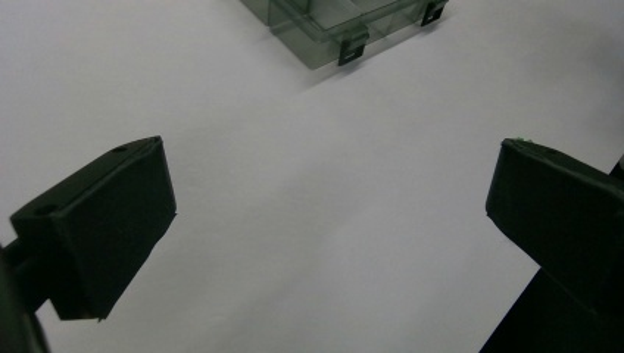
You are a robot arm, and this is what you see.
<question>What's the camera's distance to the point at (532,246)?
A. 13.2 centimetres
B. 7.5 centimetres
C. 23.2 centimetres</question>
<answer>B</answer>
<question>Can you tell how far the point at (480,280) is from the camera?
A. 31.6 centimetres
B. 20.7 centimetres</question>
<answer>B</answer>
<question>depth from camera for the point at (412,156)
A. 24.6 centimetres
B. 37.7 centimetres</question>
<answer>A</answer>
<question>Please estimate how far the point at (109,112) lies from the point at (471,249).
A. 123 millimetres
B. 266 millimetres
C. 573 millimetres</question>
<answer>B</answer>
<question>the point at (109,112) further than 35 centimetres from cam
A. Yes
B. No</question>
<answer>B</answer>
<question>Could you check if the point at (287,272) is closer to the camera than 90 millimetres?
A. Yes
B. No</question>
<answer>B</answer>
